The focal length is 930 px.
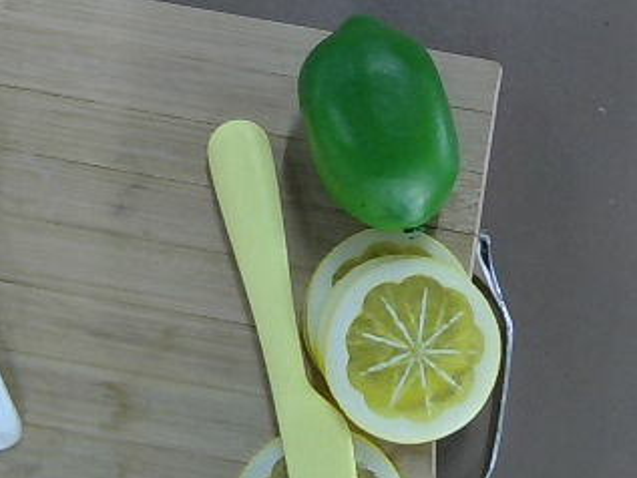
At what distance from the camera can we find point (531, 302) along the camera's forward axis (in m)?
0.34

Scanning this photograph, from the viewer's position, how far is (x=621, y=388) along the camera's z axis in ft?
1.10

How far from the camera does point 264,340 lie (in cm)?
31.9

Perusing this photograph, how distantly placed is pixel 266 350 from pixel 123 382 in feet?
0.17

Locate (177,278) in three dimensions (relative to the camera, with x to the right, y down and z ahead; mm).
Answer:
(-49, 13, 330)

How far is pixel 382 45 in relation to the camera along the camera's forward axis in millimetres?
295

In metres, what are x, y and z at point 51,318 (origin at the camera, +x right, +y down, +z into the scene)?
(-0.092, 0.027, 0.329)

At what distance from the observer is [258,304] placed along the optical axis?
321 mm

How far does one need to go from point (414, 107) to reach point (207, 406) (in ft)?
0.41

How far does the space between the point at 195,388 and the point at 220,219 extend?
0.06 meters

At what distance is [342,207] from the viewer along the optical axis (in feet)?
1.00

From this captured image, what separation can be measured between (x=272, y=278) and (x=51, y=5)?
0.13m

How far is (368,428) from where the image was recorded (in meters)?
0.31

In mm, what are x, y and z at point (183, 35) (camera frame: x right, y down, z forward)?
(-50, -75, 339)

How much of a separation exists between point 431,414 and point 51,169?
0.518ft

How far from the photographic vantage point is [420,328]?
0.31 meters

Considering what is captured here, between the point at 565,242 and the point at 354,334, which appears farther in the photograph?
the point at 565,242

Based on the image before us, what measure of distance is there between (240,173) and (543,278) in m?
0.12

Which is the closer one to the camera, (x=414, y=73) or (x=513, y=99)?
(x=414, y=73)

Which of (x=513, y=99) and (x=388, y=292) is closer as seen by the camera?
(x=388, y=292)

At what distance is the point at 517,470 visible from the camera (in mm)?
333
